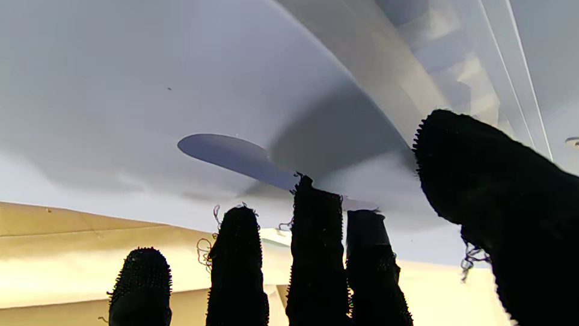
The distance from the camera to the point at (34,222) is 38.7 cm.
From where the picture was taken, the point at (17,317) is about 35.6 cm away.
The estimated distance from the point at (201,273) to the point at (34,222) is 19.5 cm.
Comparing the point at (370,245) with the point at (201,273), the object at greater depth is the point at (201,273).
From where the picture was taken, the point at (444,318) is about 44.7 cm away.
